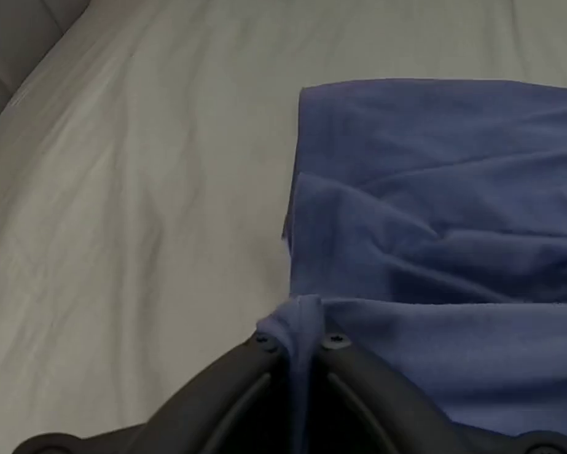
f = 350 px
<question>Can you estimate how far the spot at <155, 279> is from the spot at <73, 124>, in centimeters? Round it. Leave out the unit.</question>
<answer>20</answer>
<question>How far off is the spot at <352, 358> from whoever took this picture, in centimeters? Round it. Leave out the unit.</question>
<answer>9</answer>
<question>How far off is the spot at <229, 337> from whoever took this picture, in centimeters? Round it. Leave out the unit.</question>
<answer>16</answer>
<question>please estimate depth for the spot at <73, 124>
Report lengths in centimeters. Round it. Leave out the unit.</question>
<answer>28</answer>
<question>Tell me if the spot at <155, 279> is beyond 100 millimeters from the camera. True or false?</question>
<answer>true</answer>
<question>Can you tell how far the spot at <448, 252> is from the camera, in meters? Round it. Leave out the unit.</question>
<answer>0.15</answer>
